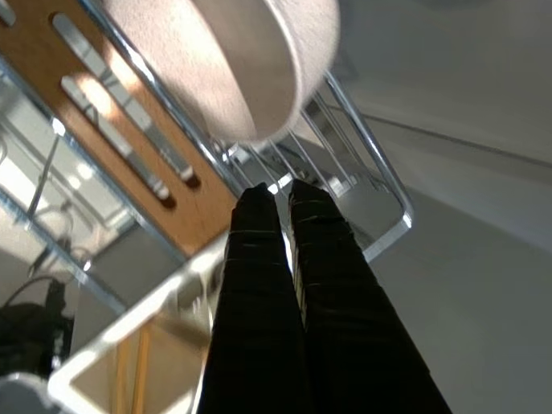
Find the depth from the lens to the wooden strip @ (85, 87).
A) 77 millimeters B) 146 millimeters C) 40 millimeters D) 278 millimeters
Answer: D)
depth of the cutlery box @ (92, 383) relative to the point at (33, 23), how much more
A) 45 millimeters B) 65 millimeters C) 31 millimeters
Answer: A)
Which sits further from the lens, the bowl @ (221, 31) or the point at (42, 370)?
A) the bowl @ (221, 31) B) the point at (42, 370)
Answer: B)
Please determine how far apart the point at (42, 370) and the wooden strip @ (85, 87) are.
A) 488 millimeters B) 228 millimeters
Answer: A)
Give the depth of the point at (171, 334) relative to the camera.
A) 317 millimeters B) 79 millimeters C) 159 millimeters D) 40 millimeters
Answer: A)
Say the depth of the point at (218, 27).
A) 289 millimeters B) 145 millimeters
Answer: A)
